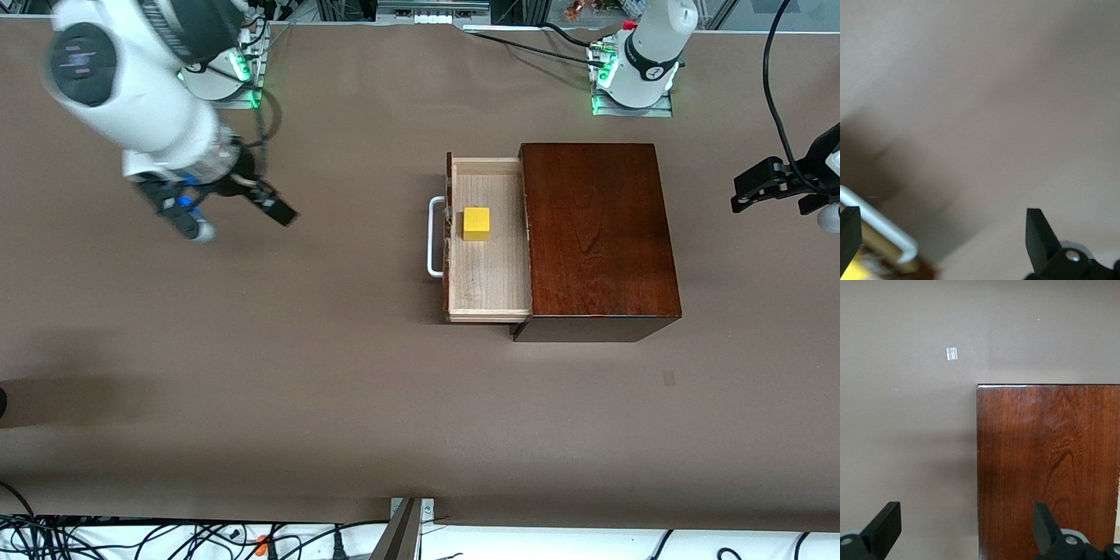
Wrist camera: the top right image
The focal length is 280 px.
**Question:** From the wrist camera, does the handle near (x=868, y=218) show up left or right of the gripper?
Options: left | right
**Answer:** left

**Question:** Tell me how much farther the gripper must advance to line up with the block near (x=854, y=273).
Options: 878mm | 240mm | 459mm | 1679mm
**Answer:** 240mm

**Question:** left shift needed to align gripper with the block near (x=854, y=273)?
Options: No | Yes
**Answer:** Yes

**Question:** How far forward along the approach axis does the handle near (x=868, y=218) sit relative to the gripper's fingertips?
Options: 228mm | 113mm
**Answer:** 228mm

